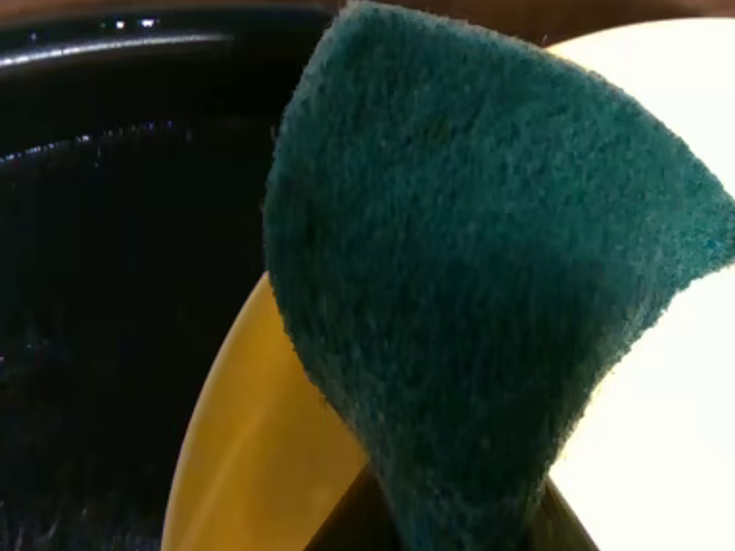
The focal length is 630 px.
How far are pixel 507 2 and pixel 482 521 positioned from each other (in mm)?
123

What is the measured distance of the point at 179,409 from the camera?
129mm

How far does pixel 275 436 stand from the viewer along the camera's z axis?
118mm

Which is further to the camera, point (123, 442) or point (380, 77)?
point (123, 442)

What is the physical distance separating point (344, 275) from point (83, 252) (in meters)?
0.072

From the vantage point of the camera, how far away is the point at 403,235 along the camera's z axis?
77mm

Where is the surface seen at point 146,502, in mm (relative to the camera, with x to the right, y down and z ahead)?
(-42, 43, 127)

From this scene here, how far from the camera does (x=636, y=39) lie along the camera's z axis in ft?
0.341

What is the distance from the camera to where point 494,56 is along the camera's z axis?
0.078 meters

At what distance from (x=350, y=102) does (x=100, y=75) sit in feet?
0.215

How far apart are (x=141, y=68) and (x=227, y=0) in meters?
0.031

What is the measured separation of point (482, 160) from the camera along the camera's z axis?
0.251ft

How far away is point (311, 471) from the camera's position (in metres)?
0.120

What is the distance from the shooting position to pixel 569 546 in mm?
61

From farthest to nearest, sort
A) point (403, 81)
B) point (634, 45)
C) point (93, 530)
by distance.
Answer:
1. point (93, 530)
2. point (634, 45)
3. point (403, 81)

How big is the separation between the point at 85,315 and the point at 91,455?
0.087 feet

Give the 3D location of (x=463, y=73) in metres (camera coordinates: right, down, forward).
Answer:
(0.012, -0.026, 0.077)

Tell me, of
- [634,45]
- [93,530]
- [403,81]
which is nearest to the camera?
[403,81]

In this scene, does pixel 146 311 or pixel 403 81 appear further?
pixel 146 311

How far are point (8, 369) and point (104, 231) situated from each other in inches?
1.20

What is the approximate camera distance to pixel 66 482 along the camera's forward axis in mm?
126

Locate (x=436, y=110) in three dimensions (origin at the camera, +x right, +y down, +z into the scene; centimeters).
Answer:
(0.9, -2.1, 7.7)

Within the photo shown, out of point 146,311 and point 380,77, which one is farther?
point 146,311
